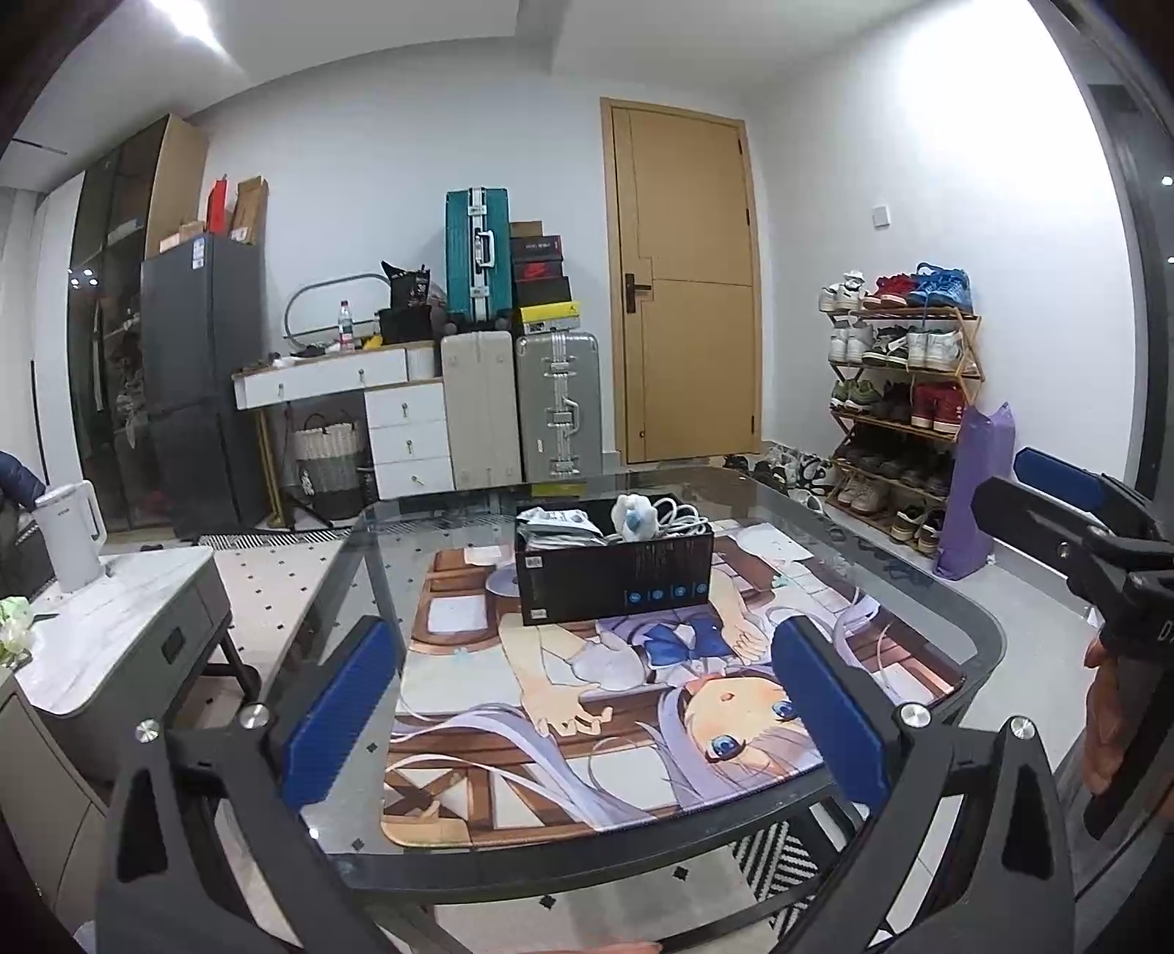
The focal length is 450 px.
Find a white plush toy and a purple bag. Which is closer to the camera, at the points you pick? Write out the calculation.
White plush toy: at (630, 517), depth ~ 37.1 cm
Purple bag: at (966, 488), depth ~ 102.5 cm
Compare the depths: 37.1 < 102.5
Answer: white plush toy
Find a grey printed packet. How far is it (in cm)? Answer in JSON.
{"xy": [557, 525], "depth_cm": 36.8}
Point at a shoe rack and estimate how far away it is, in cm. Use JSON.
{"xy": [902, 412], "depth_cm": 132.1}
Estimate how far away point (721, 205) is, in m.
2.147
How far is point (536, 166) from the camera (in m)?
1.901
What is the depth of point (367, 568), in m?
0.506
